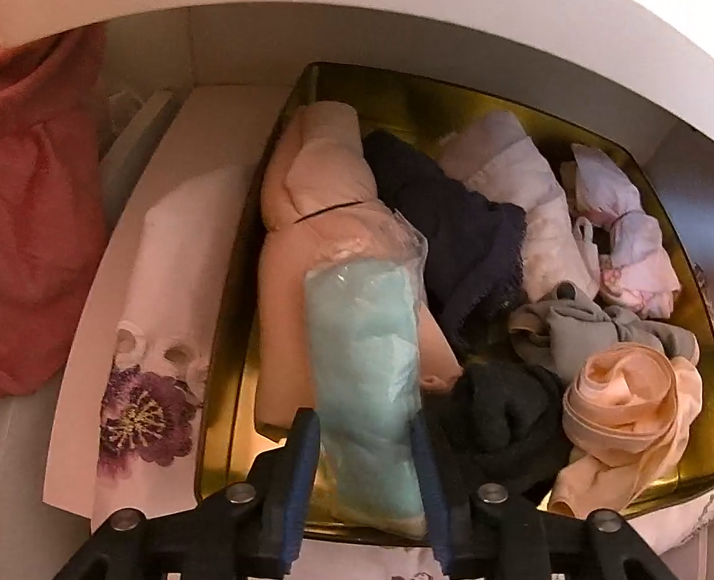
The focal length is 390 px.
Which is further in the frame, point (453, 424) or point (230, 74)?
point (230, 74)

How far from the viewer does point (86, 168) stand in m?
0.193

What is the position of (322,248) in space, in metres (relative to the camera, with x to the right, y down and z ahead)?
(-0.014, -0.017, 0.157)

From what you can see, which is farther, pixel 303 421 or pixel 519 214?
pixel 519 214

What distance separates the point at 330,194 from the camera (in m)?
0.170

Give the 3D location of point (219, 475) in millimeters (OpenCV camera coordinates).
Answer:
(-54, 71, 131)

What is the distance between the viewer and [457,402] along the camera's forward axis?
5.21 inches

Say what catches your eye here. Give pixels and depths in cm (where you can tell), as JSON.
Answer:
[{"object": "peach ribbon-edged garment", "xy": [627, 399], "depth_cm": 11.2}, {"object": "gold tin box", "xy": [222, 418], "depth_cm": 13.8}, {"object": "flower-embroidered cloth", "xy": [147, 412], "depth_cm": 15.3}, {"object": "grey knotted cloth", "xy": [583, 336], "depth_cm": 15.6}, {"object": "clear plastic wrapper", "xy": [365, 355]}, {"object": "white-lilac roll", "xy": [520, 190], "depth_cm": 19.9}]

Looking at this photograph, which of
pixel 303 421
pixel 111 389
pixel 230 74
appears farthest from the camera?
pixel 230 74

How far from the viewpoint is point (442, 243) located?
0.172m

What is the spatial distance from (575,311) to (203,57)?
14.52 inches

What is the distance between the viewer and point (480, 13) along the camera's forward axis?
8.2cm

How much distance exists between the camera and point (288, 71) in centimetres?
31.9

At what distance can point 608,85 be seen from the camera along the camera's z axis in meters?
0.298

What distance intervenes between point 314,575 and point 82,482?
0.127m

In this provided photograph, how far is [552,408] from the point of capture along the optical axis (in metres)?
0.132

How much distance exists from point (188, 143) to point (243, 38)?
0.118 m

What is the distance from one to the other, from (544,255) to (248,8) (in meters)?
0.310
